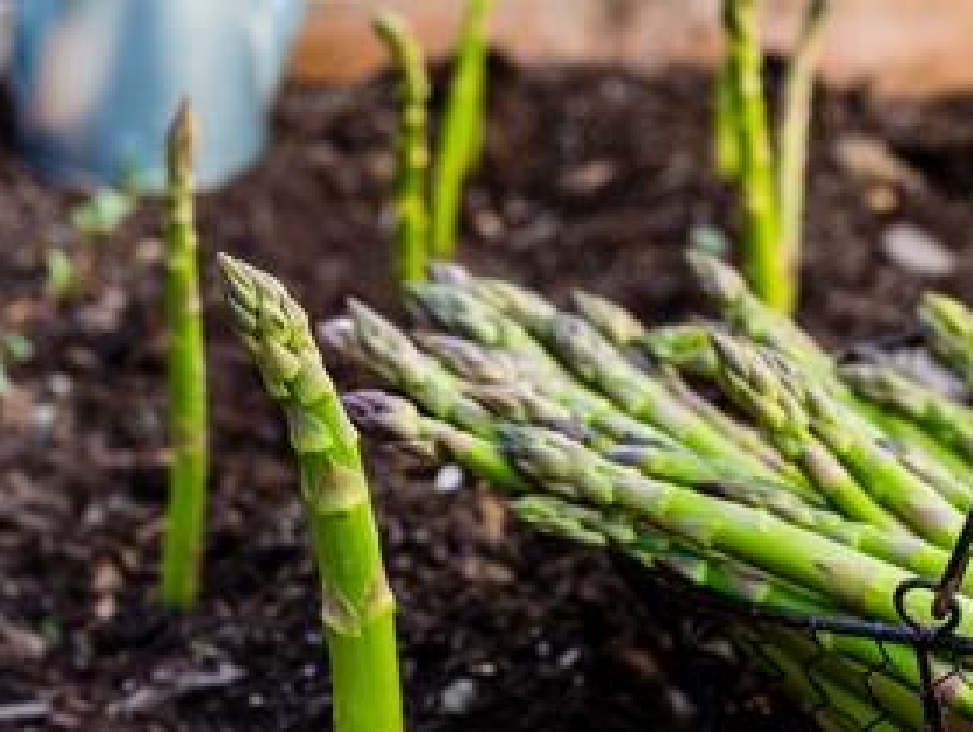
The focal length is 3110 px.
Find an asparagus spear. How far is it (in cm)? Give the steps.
Pixel: (183, 373)
Edge pixels: (183, 103), (187, 607)
Apparent size = √((187 − 183)² + (607 − 103)²) = 504 px
Real size ≈ 19.0 cm
Depth = focal length × real size ÷ apparent size = 3110 × 19.0 ÷ 504 = 117.2 cm
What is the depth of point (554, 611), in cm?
117.9
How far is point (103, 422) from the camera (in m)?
1.42
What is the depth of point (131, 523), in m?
1.30
